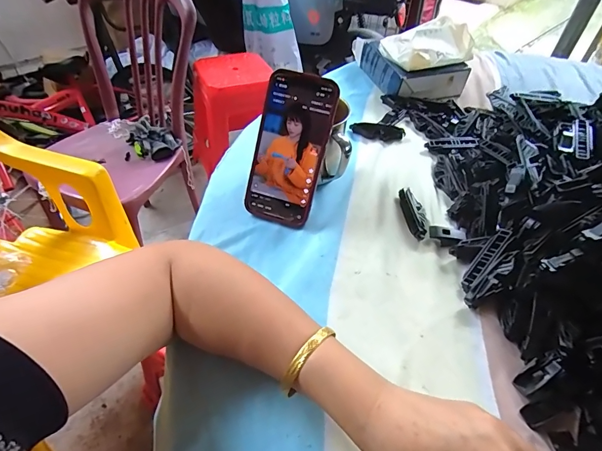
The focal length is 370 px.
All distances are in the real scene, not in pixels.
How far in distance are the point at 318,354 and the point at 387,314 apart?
0.119m

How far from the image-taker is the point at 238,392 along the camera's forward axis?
0.946 ft

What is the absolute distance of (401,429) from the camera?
22.2 cm

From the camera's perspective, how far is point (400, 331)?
0.338 metres

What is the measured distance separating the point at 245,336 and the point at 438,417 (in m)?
0.136

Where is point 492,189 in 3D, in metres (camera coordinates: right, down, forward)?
(0.228, -0.042, 0.440)

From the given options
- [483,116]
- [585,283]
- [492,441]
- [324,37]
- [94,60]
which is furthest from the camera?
[324,37]

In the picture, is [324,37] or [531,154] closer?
[531,154]

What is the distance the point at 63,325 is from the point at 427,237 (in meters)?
0.348

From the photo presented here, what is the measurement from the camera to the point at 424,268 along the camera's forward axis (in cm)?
39.6

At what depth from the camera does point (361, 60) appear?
0.714 metres

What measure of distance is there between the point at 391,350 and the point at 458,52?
1.789 feet

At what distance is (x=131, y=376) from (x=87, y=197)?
1.847 ft

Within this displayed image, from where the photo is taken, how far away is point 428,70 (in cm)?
61.5

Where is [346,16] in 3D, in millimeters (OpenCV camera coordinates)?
(271, -1239, 2198)

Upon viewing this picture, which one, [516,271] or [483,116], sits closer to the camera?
[516,271]

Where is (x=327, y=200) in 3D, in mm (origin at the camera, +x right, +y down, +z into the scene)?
(34, -31, 461)

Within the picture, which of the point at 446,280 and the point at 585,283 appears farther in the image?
the point at 446,280

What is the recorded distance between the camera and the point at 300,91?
394 mm

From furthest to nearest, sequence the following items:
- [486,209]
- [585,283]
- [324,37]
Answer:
[324,37]
[486,209]
[585,283]

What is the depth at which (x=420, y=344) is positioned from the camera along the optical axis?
1.083 ft

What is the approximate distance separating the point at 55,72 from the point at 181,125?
3.335 feet

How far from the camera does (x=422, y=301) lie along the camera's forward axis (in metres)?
0.364
